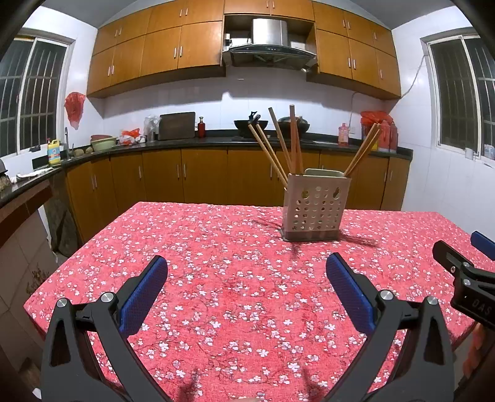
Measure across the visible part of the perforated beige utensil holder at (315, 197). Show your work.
True size ≈ 15.8 cm
Opposite edges: (312, 241), (319, 169)
Size in pixels = √((319 − 312)² + (241 − 169)²) = 72 px
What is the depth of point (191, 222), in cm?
46.2
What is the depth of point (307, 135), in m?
1.977
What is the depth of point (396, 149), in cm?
167.3
